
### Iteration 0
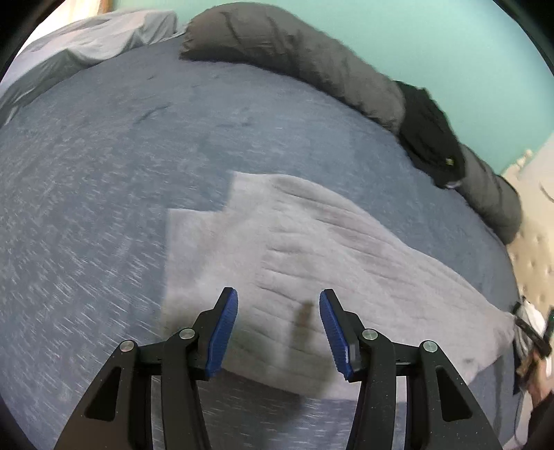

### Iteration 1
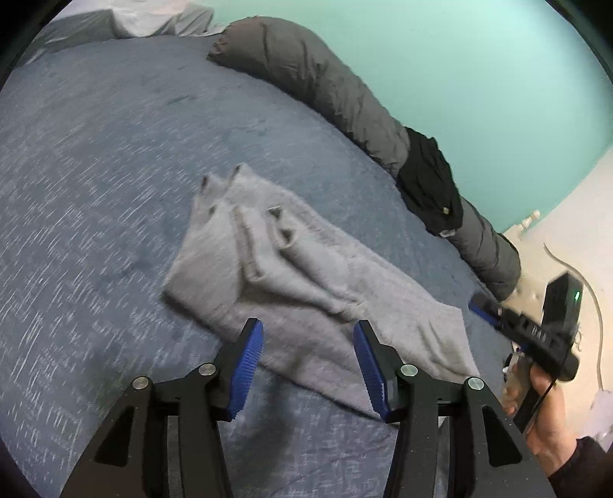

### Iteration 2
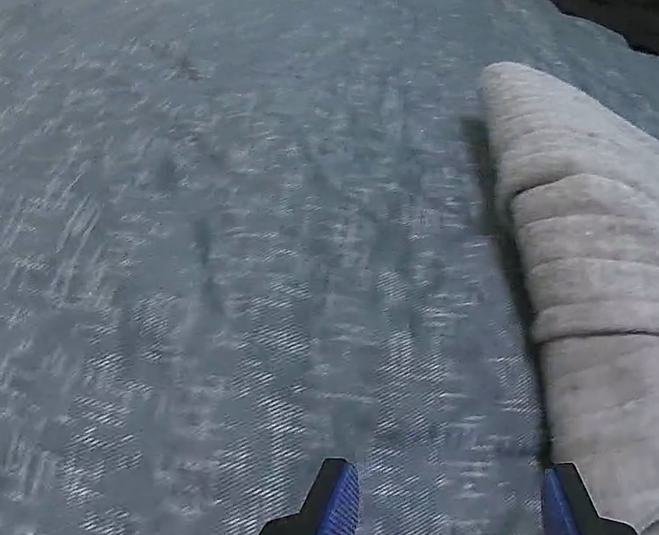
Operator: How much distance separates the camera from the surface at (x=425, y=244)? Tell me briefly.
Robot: Somewhere near 24.9 cm.
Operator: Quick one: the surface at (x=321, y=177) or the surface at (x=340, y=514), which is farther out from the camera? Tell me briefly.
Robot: The surface at (x=321, y=177), I'd say.
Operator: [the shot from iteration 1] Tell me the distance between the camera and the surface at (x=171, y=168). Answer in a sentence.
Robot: I'd say 20.3 cm.
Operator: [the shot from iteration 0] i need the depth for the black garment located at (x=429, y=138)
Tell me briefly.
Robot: About 56.2 cm from the camera.
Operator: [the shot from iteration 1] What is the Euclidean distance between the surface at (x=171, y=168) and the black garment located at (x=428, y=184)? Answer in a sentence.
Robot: That's roughly 83.3 cm.
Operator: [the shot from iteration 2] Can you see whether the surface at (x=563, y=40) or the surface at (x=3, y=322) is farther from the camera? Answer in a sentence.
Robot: The surface at (x=563, y=40), it's more distant.
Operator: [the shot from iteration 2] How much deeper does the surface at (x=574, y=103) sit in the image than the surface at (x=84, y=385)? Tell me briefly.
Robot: About 9.1 cm further away.
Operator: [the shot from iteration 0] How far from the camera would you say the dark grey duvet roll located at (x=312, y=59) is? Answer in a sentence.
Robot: The camera is 47.1 cm from the dark grey duvet roll located at (x=312, y=59).
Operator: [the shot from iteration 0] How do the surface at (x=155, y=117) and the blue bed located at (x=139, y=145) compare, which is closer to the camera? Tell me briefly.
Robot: Closer: the blue bed located at (x=139, y=145)
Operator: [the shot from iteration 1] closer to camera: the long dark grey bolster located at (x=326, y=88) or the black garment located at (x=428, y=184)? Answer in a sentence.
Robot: The long dark grey bolster is nearer the lens.
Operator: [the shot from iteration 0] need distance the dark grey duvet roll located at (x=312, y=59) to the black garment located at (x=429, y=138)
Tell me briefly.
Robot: Close to 48.5 cm.
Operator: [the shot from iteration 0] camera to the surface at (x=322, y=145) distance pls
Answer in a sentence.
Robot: It's about 36.6 cm away.
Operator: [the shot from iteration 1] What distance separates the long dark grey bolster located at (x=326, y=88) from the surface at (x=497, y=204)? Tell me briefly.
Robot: approx 122.4 cm
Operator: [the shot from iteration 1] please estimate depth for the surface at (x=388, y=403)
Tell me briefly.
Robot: Around 6.2 cm.
